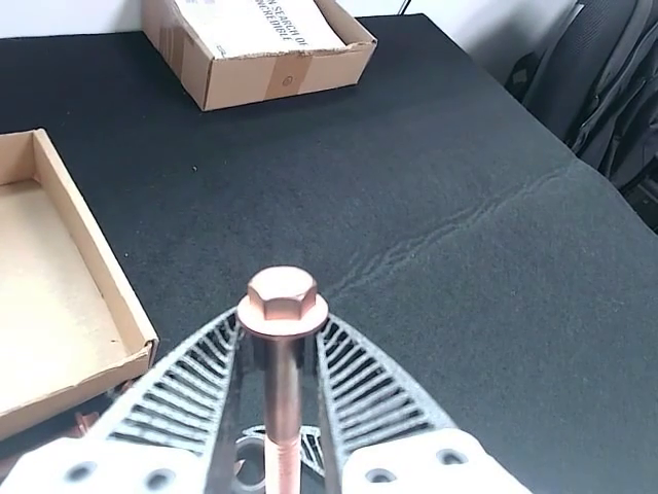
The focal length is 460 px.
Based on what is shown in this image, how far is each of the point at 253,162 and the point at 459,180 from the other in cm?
24.7

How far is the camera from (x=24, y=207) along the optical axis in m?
0.349

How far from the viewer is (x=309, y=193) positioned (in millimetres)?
455

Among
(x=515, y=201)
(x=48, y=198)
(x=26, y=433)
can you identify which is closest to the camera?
(x=26, y=433)

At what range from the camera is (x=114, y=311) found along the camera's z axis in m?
0.301

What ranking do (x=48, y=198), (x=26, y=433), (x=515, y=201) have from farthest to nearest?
1. (x=515, y=201)
2. (x=48, y=198)
3. (x=26, y=433)

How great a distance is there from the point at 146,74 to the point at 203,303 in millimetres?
326

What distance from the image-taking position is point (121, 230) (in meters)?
0.359

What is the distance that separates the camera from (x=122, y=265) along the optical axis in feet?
1.103

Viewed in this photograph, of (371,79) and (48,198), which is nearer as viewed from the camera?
(48,198)

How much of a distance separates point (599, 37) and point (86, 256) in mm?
1039

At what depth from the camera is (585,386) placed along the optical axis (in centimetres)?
37.3

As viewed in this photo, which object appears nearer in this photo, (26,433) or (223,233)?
(26,433)

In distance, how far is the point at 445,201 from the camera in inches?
20.28

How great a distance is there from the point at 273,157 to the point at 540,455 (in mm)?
348

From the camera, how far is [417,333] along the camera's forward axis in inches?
14.40

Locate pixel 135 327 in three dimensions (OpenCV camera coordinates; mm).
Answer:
(-119, 51, 286)

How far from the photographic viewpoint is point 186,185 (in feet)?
1.361

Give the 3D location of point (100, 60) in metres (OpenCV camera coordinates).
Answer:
(-0.256, -0.205, 0.520)

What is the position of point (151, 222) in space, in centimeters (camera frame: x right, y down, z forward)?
(-14.3, -1.7, 37.3)

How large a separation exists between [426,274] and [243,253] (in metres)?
0.164

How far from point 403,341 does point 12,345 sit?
0.844ft

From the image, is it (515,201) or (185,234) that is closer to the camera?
(185,234)
